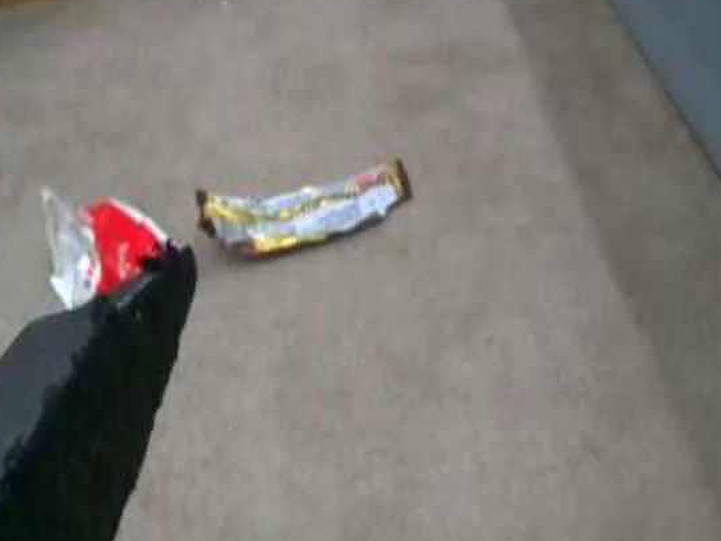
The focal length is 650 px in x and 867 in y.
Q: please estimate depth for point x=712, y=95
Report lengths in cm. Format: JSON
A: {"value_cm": 54.6}
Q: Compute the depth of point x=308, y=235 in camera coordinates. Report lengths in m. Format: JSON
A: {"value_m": 0.603}
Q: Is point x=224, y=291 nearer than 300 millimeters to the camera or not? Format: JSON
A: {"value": false}
